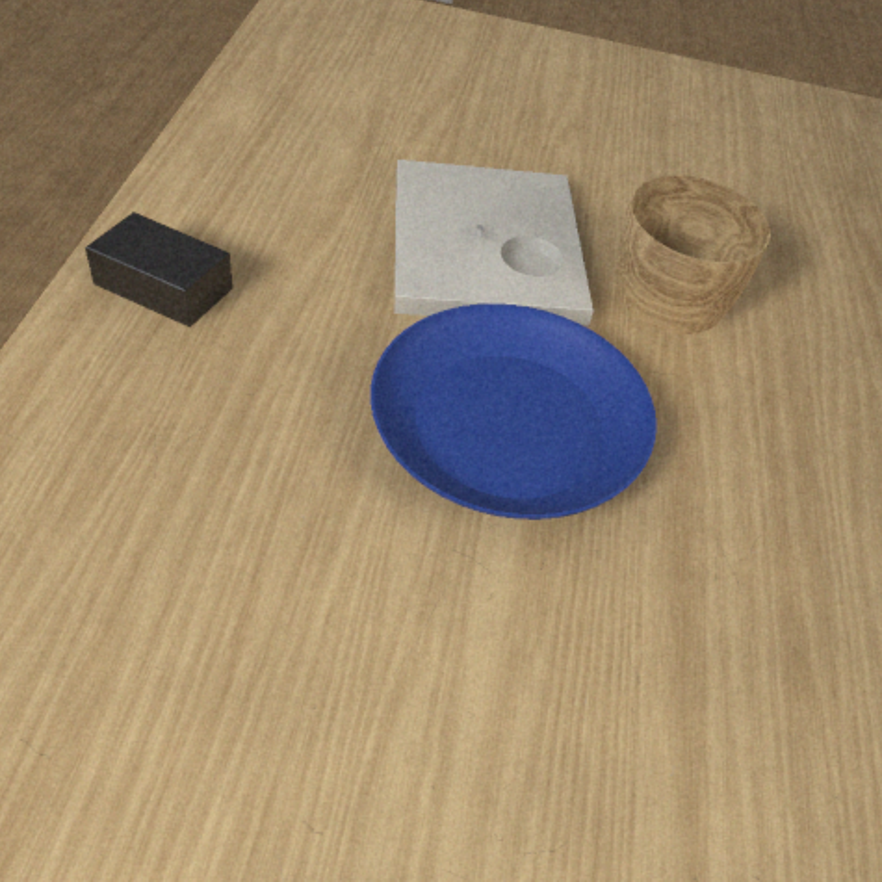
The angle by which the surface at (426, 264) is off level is 0°.
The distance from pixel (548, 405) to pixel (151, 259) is 263 millimeters.
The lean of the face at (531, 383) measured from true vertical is 90°.
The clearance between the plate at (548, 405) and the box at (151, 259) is 122 millimeters.
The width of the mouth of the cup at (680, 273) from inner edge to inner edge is 95 millimeters.
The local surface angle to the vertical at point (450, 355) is 64°.
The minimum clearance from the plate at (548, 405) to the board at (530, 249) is 12 millimeters.
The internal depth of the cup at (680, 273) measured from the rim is 66 millimeters.
